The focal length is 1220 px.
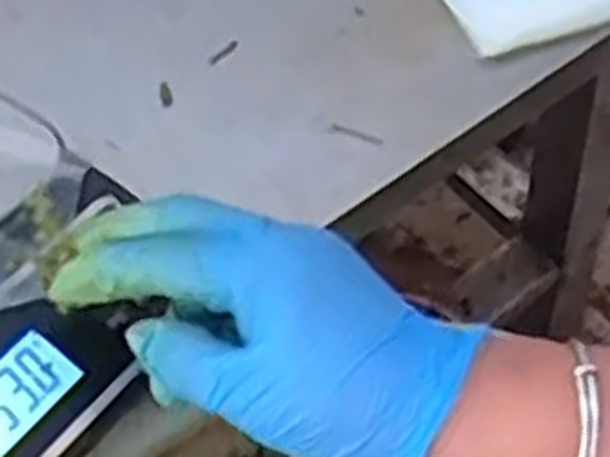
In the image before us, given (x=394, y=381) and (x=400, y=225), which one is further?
(x=400, y=225)

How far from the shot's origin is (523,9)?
1.858 ft

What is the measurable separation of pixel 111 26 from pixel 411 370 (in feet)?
0.937

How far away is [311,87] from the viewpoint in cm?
56.1

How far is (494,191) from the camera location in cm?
80.2

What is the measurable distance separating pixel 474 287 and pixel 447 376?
392 mm

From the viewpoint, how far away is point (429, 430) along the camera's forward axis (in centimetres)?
37.7

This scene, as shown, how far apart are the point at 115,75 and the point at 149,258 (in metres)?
0.199

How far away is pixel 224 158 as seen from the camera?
1.774ft

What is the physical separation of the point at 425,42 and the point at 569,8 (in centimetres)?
7.0

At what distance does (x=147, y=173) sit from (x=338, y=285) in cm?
17.5

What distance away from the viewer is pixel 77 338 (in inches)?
18.42

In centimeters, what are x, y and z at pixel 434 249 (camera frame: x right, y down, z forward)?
(11.6, 1.9, 107.7)

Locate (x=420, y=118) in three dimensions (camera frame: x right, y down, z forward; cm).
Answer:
(5.2, -4.9, 54.5)

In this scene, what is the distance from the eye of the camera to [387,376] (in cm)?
38.1

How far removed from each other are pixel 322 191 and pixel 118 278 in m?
0.145

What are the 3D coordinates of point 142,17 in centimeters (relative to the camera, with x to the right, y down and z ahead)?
(-7.8, -10.2, 59.7)

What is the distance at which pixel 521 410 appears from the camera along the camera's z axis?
0.376 meters

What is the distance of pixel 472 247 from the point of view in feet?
3.509
